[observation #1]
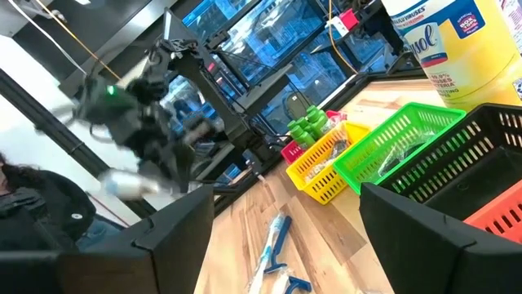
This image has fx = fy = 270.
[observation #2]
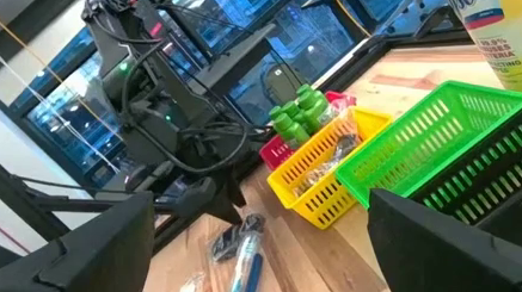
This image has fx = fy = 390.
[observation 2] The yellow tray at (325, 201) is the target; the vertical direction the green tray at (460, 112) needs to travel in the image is down.
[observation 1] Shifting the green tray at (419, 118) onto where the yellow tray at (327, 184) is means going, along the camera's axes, 128 millimeters to the left, 102 millimeters down and 40 millimeters forward.
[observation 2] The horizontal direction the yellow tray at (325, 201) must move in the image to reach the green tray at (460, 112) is right.
